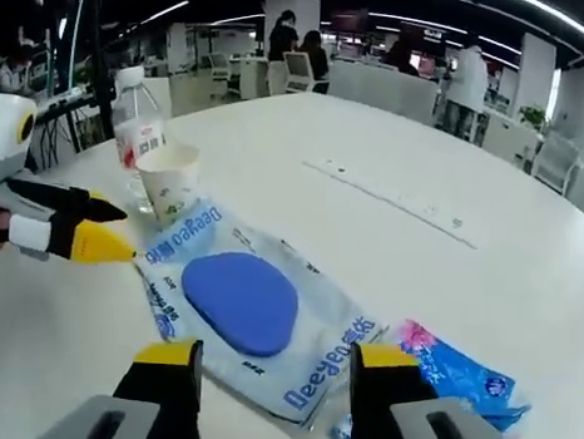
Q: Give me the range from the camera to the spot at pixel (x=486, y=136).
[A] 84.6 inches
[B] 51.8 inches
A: A
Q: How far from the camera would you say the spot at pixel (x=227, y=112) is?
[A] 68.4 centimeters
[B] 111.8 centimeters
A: A
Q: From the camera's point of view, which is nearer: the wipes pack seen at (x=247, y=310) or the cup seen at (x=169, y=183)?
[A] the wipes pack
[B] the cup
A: A
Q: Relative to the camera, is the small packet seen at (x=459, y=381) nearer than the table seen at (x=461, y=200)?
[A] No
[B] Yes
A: B
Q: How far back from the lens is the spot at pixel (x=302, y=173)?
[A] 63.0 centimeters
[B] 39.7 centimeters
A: B
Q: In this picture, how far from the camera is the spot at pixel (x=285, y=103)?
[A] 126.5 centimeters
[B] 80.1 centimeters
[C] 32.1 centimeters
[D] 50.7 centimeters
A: B
